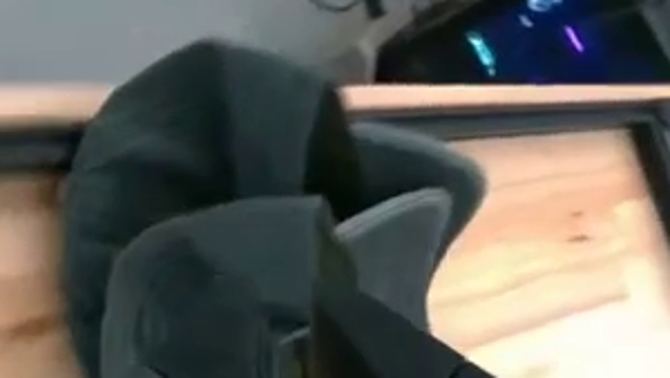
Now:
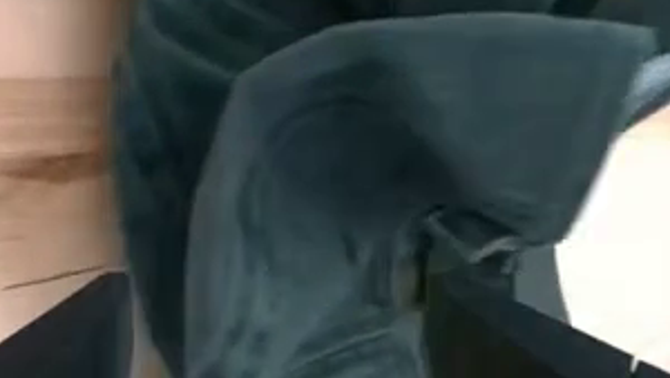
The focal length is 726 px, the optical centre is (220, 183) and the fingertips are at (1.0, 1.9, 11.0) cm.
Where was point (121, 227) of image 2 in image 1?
[78, 358]
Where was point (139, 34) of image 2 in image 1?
[70, 241]
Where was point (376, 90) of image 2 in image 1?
[189, 257]
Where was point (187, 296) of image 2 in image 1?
out of view
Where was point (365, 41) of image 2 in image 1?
[178, 227]
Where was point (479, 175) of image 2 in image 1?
[260, 292]
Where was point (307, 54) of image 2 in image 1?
[148, 240]
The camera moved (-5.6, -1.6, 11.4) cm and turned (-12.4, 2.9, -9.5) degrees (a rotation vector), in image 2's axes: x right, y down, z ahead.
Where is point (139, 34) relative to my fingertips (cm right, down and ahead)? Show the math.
Match in image 1: (70, 241)
Lens distortion: small
Without the rotation = (70, 241) rotated by (12.4, -2.9, 9.5) degrees = (35, 54)
Shift in x = 35 - 139 = -104 px
Pixels from centre = 35 - 220 = -185 px
Depth = (focal length · move right - pixels from centre · move ahead) / shift = (726 · (-5.6) - (-185) · 11.4) / (-104) = (-4065.6 - (-2109)) / (-104) = -1956.6 / (-104) = 18.8 cm
Right of the camera = (x - centre x) · depth / focal length = (139 - 220) · 18.8 / 726 = -2.1 cm
Down from the camera = (y - centre y) · depth / focal length = (34 - 183) · 18.8 / 726 = -3.9 cm
From the fingertips = (right, down, depth) - fingertips = (-2.1, -3.9, 18.8) - (1.0, 1.9, 11.0) = (-3.1, -5.8, 7.8) cm
Is that point where the fingertips would close? no
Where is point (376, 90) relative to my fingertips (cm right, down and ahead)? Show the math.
Match in image 1: (189, 257)
Lens distortion: small
Without the rotation = (189, 257) rotated by (12.4, -2.9, 9.5) degrees = (153, 91)
Shift in x = 153 - 376 = -223 px
Pixels from centre = 153 - 220 = -67 px
Depth = (focal length · move right - pixels from centre · move ahead) / shift = (726 · (-5.6) - (-67) · 11.4) / (-223) = (-4065.6 - (-763.8)) / (-223) = -3301.8 / (-223) = 14.8 cm
Right of the camera = (x - centre x) · depth / focal length = (376 - 220) · 14.8 / 726 = 3.2 cm
Down from the camera = (y - centre y) · depth / focal length = (90 - 183) · 14.8 / 726 = -1.9 cm
From the fingertips = (right, down, depth) - fingertips = (3.2, -1.9, 14.8) - (1.0, 1.9, 11.0) = (2.2, -3.8, 3.8) cm
Is that point where the fingertips would close? no
